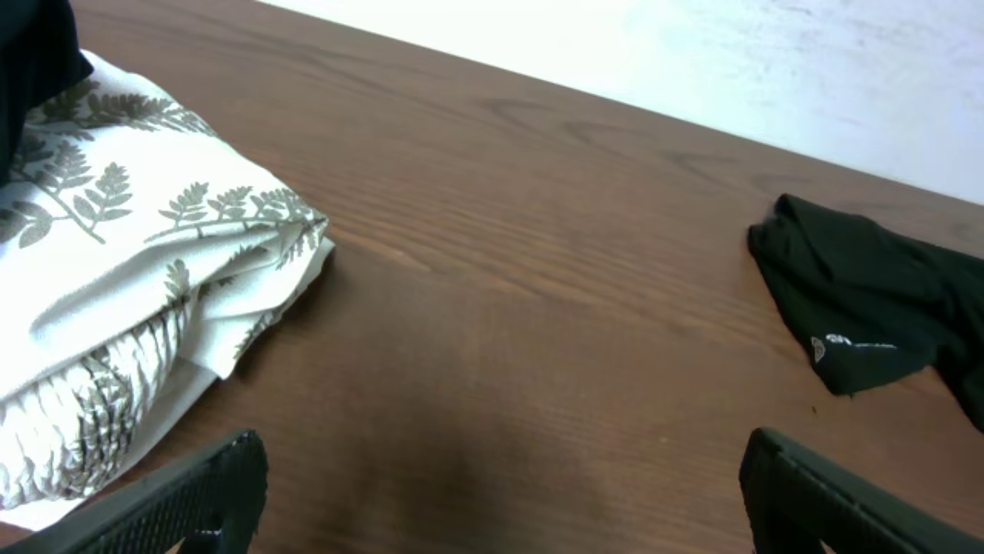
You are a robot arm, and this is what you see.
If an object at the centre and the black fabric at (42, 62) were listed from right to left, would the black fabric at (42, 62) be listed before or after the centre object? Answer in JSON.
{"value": "after"}
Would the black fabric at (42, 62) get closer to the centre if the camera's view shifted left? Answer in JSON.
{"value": "yes"}
